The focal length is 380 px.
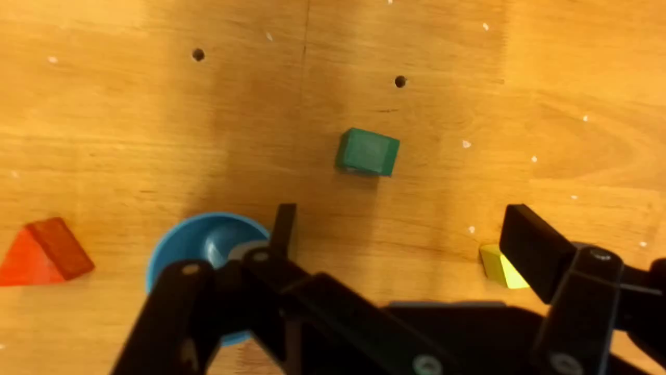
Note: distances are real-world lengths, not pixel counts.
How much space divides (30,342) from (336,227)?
25.1 cm

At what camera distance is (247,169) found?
1.020ft

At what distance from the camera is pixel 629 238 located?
0.346 metres

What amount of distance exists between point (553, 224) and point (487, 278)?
3.02 inches

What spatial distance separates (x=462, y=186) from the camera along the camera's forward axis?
33.1 cm

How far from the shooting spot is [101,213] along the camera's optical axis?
300 mm

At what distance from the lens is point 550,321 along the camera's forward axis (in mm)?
79

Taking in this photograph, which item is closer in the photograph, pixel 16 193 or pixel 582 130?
pixel 16 193

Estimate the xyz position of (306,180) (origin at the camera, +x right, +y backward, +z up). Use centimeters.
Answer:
(-2.3, -31.5, 0.7)

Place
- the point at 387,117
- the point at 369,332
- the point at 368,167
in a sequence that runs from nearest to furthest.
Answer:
the point at 369,332, the point at 368,167, the point at 387,117

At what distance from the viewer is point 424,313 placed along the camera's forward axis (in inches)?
3.65

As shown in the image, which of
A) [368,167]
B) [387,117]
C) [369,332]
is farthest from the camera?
[387,117]

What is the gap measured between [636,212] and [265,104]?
345 mm

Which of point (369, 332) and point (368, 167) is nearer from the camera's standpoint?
point (369, 332)

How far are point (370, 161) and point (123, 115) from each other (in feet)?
0.649

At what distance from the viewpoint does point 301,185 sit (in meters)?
0.315

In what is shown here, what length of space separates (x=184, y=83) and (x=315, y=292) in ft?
0.880

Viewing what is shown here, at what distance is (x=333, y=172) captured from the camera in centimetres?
31.8

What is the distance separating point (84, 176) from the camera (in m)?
0.299

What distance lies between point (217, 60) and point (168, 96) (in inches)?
1.91

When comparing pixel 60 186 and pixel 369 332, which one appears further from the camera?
pixel 60 186

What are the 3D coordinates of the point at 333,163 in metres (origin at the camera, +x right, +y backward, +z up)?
(-0.001, -0.318, 0.021)

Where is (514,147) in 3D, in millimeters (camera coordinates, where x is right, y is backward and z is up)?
(158, -335, 36)
